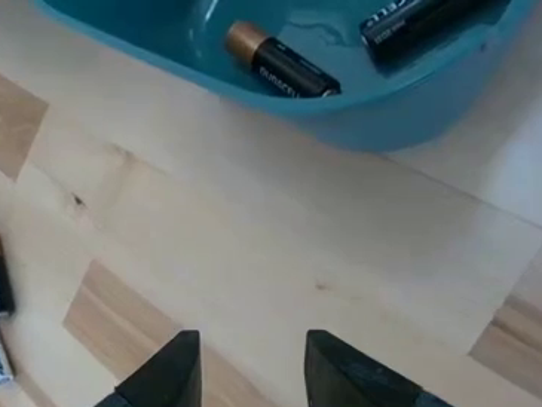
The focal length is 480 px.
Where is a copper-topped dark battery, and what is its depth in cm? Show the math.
Location: (281, 67)
Edge pixels: (269, 82), (291, 49)
Apparent size = √((291 - 269)² + (82 - 49)²) = 40 px
Real size ≈ 1.4 cm
Distance from the camera = focal length · real size / apparent size = 480 · 1.4 / 40 = 16.8 cm
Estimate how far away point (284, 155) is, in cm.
18.5
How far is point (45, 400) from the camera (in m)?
0.241
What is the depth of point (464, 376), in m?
0.148
